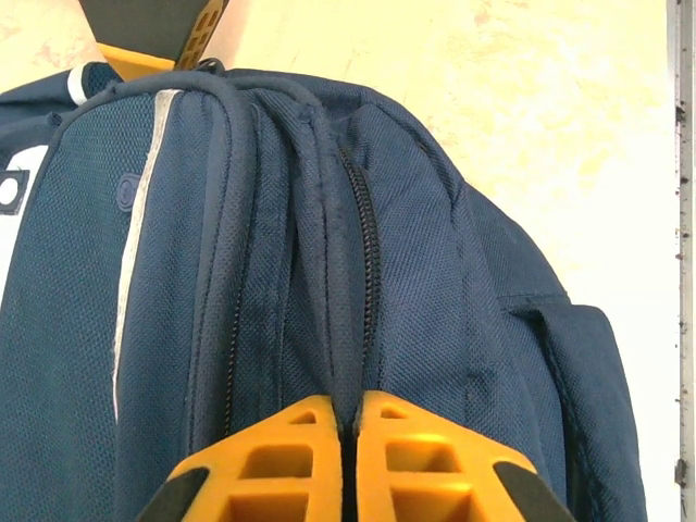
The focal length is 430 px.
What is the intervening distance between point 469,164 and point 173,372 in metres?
0.211

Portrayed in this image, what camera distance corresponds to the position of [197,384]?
3.90 inches

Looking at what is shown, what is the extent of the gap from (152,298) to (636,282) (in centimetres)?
22.7

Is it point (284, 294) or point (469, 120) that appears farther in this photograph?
point (469, 120)

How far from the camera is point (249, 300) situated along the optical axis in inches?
4.17

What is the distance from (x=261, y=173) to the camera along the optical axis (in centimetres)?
11.3

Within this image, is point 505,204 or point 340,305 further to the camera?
point 505,204

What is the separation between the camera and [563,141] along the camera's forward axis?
24.8 cm

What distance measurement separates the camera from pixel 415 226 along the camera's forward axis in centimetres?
12.5

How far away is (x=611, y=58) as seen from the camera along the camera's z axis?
0.255 metres

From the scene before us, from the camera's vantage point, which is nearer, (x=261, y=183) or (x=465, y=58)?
(x=261, y=183)

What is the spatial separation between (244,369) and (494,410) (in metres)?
0.065

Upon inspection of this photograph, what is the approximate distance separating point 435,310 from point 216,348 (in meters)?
0.056

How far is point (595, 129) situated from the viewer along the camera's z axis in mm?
245

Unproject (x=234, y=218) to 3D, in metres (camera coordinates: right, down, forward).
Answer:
(-0.027, -0.010, 0.104)

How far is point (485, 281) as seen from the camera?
0.402 ft

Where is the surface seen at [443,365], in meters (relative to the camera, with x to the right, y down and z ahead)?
(0.025, 0.027, 0.109)

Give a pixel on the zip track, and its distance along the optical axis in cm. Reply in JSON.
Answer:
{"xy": [367, 250], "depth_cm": 10.2}
